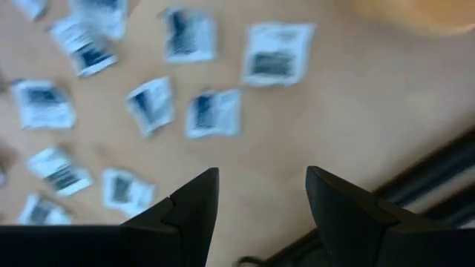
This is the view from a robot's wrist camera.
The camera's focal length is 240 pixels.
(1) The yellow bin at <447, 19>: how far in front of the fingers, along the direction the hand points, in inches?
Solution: Approximately 1.9 inches.
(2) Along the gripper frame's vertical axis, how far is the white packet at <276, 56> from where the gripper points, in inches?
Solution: You'd move 1.8 inches up.
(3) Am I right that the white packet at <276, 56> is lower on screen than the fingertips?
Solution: No.
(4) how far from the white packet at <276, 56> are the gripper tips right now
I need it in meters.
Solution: About 0.132 meters from the white packet at <276, 56>.
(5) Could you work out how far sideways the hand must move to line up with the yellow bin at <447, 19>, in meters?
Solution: That's 0.104 meters to the right.
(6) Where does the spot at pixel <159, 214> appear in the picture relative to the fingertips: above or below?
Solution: The spot at pixel <159, 214> appears below the fingertips in the picture.
